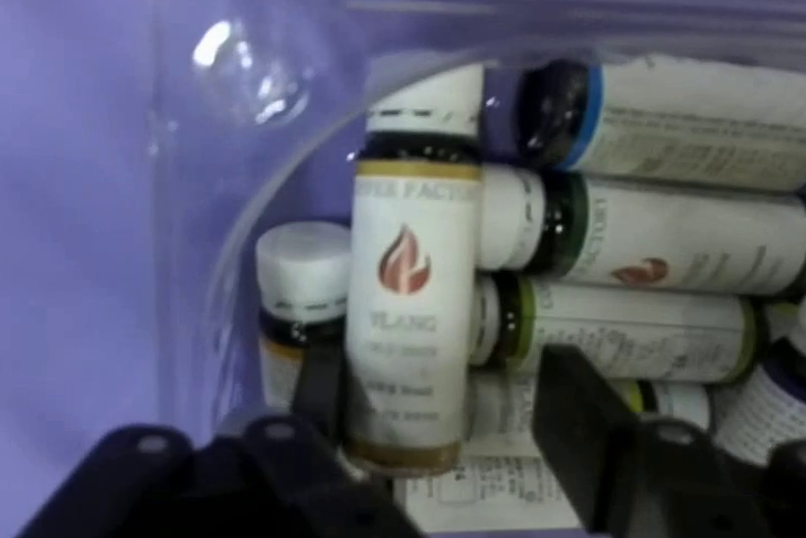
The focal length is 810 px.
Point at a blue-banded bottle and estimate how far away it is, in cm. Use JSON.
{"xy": [725, 119], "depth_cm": 15.4}
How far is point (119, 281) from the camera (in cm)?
18.3
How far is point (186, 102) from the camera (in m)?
0.16
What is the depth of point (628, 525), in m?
0.13
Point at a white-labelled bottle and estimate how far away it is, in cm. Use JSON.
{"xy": [405, 308], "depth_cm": 14.8}
